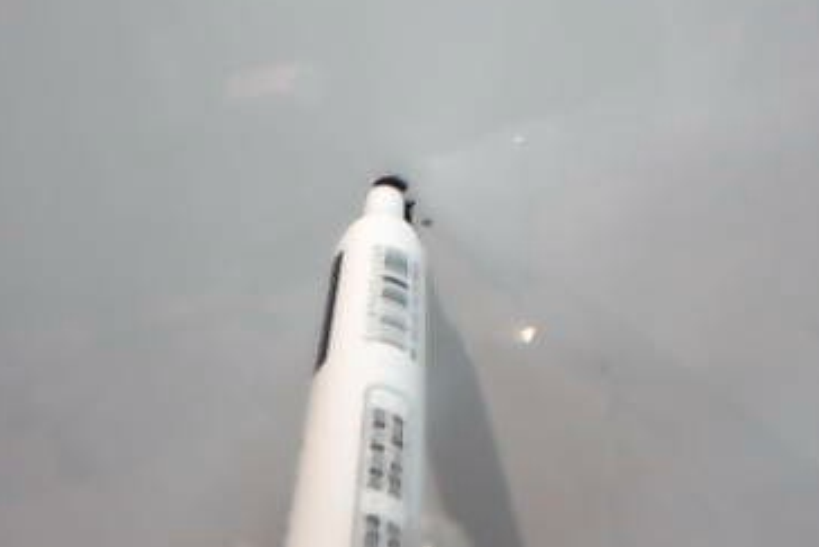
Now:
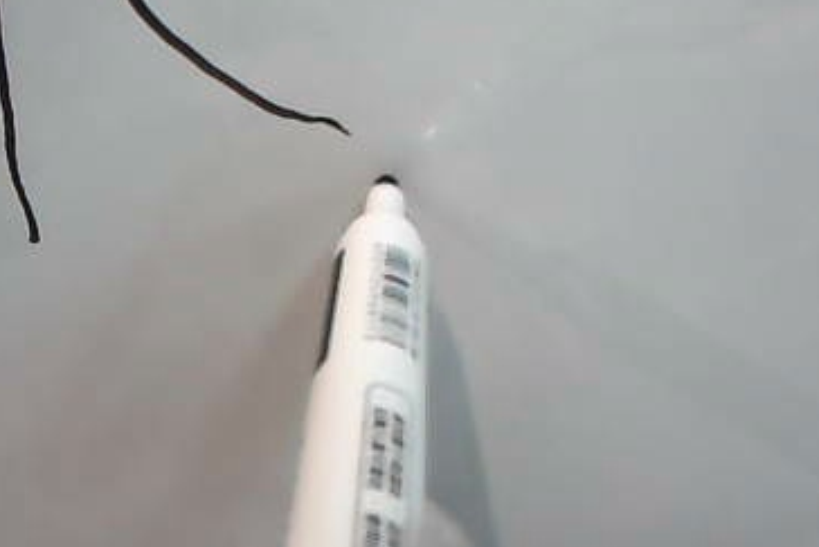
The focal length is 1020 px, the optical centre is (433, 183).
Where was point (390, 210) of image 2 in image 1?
moved
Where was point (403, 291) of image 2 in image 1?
moved
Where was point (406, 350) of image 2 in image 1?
moved
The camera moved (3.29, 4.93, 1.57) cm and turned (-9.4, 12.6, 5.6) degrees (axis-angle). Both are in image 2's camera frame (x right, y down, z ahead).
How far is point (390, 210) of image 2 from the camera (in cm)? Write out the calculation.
Same point in image 1: it moved, so can't triangulate
Depth ~ 15.8 cm
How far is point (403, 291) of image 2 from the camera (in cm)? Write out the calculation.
Same point in image 1: it moved, so can't triangulate
Depth ~ 14.0 cm
